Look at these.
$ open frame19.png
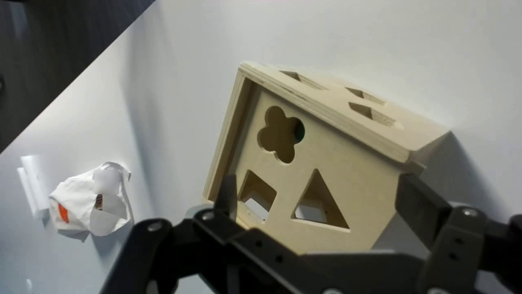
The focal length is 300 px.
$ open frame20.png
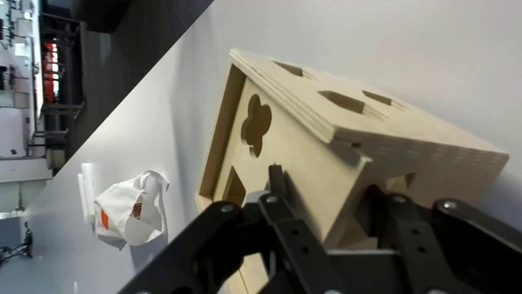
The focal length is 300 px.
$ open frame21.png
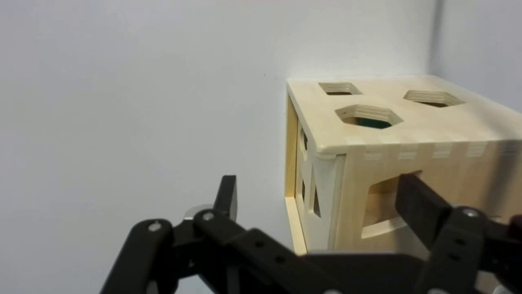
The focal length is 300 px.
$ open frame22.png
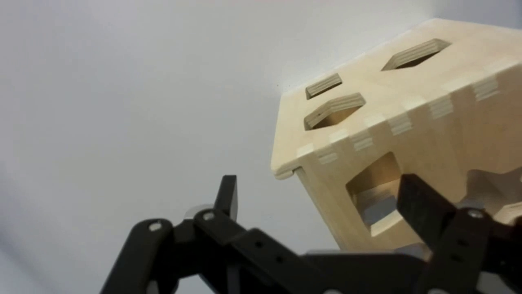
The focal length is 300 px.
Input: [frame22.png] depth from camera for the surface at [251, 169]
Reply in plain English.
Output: The surface at [251, 169] appears at a camera distance of 12.8 inches.
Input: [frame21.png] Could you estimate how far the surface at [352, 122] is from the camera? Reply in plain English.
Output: Looking through the camera, the surface at [352, 122] is about 8.3 inches away.
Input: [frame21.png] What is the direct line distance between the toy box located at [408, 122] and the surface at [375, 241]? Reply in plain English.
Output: In the real scene, the toy box located at [408, 122] and the surface at [375, 241] are separated by 3.0 inches, point to point.
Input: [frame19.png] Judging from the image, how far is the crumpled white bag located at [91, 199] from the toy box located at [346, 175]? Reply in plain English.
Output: The 3D distance between the crumpled white bag located at [91, 199] and the toy box located at [346, 175] comes to 25.2 inches.
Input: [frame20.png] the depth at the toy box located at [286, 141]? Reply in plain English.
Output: The camera sees the toy box located at [286, 141] at a depth of 6.4 inches.
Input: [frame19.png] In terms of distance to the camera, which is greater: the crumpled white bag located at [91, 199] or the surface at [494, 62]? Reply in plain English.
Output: Between the crumpled white bag located at [91, 199] and the surface at [494, 62], the one lying at greater depth is the crumpled white bag located at [91, 199].
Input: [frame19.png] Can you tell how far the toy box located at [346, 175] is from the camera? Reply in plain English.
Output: From the lens, the toy box located at [346, 175] is about 7.8 inches away.
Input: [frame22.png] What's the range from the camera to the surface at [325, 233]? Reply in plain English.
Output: In camera coordinates, the surface at [325, 233] has a depth of 14.0 inches.
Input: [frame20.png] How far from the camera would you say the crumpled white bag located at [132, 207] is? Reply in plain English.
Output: From the lens, the crumpled white bag located at [132, 207] is about 25.6 inches away.
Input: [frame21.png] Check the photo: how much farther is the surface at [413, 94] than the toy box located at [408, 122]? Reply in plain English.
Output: The surface at [413, 94] sits deeper in the scene than the toy box located at [408, 122], by 2.4 inches.
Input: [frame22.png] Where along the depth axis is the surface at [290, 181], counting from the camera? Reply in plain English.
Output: From where the picture was taken, the surface at [290, 181] is about 12.9 inches away.
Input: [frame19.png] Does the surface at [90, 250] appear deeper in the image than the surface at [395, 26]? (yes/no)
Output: yes
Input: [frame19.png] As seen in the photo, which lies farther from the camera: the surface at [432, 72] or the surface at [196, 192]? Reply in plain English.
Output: Of the two, the surface at [432, 72] and the surface at [196, 192], the farther is the surface at [196, 192].
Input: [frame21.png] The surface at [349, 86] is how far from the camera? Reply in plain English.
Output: The surface at [349, 86] sits 10.4 inches from the camera.
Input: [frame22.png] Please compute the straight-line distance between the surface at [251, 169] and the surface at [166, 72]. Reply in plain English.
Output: From the surface at [251, 169] to the surface at [166, 72] it is 5.2 inches.
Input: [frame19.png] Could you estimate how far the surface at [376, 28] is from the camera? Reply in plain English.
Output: The surface at [376, 28] lies at roughly 11.7 inches from the camera.
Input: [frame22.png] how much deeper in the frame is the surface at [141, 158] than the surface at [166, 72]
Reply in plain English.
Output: The depth of the surface at [141, 158] exceeds that of the surface at [166, 72] by 1.9 inches.
